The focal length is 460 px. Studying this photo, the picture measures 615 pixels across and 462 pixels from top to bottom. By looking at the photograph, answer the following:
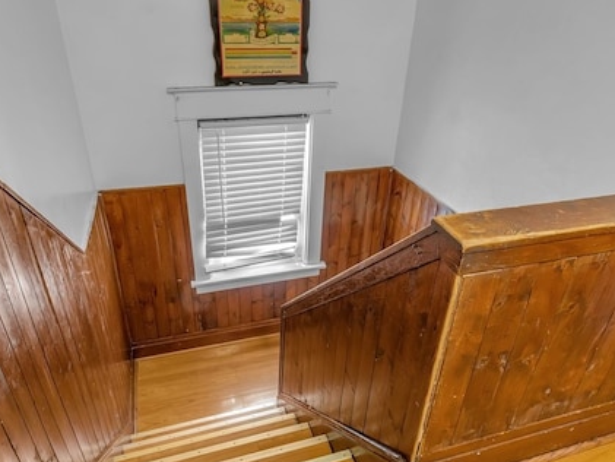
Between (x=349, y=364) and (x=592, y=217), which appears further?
(x=349, y=364)

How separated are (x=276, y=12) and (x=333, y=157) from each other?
1.05 meters

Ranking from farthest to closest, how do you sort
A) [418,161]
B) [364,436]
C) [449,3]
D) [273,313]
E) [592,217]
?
[273,313] → [418,161] → [449,3] → [364,436] → [592,217]

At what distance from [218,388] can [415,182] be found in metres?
2.09

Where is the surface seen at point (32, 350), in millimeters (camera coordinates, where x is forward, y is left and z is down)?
(1395, 854, 370)

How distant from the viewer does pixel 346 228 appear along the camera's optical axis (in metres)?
3.72

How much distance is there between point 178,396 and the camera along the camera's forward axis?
328 cm

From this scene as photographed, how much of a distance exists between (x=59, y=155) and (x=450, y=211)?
2207 mm

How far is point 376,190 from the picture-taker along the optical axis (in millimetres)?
3637

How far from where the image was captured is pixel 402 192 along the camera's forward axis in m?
3.46

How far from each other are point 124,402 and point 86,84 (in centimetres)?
196

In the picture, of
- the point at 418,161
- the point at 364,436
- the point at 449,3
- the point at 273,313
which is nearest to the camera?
the point at 364,436

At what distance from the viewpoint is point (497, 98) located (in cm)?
241

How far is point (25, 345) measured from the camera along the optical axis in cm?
134

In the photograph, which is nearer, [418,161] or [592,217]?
[592,217]

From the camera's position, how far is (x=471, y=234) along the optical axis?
0.91 metres

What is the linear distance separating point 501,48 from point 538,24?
0.24 m

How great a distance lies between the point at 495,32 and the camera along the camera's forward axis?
236 centimetres

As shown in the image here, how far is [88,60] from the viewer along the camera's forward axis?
2.61 m

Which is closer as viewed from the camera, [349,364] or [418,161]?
[349,364]

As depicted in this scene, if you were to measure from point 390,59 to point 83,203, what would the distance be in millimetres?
2166

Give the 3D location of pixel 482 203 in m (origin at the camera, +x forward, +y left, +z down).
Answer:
(2.59, -0.97, -0.15)

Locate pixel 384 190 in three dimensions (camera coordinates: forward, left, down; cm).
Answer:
(365, -61, -31)
